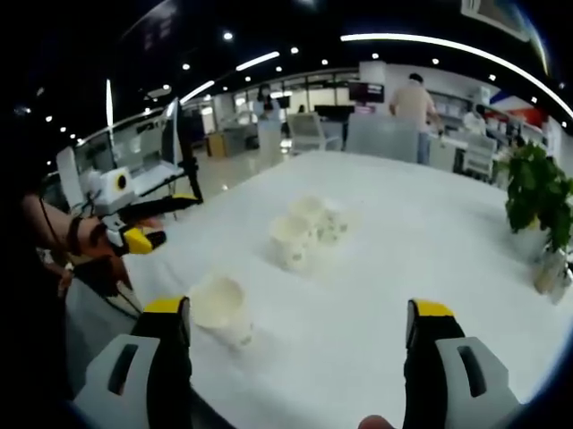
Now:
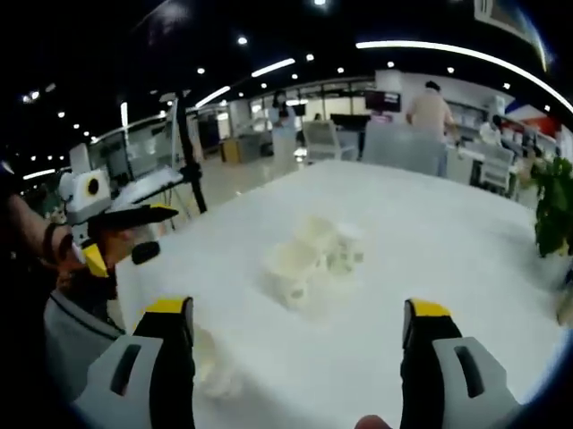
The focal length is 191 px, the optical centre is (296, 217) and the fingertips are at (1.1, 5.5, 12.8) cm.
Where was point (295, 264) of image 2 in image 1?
[294, 232]
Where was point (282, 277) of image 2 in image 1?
[283, 243]
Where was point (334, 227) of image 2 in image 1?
[323, 205]
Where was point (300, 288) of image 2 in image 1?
[298, 252]
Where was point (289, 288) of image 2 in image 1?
[289, 253]
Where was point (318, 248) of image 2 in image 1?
[310, 222]
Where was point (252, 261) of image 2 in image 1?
[254, 238]
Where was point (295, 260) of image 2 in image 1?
[294, 229]
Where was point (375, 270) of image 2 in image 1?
[358, 240]
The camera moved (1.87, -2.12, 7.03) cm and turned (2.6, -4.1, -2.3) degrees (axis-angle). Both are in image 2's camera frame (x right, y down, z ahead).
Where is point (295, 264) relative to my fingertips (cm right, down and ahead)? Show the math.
In image 1: (294, 232)
Lens distortion: small
With the camera's turn undone = (294, 232) rotated by (-2.6, 4.1, 2.3) degrees = (307, 241)
Parallax in y = 241 - 264 = -23 px
Pixels from centre = 241 - 217 = 24 px
Depth = (focal length × move down - pixels from centre × move ahead) / parallax = (191 × (-2.12) - 24 × 7.03) / (-23) = (-404.92 - 168.72) / (-23) = -573.64 / (-23) = 24.9 cm
Right of the camera ≈ 0.0 cm
Down from the camera ≈ 6.4 cm
From the fingertips = (right, down, depth) - fingertips = (0.0, 6.4, 24.9) - (1.1, 5.5, 12.8) = (-1.1, 0.9, 12.1) cm
Would closing now pinch that exact spot? no
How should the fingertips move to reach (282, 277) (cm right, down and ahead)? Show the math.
In image 1: (283, 243)
Lens distortion: too large to triangulate
Depth ≈ 22.6 cm
Right of the camera ≈ -1.7 cm
Down from the camera ≈ 7.4 cm
From the fingertips = (right, down, depth) - fingertips = (-1.7, 7.4, 22.6) - (1.1, 5.5, 12.8) = (-2.8, 1.9, 9.8) cm
Would closing now pinch that exact spot? no
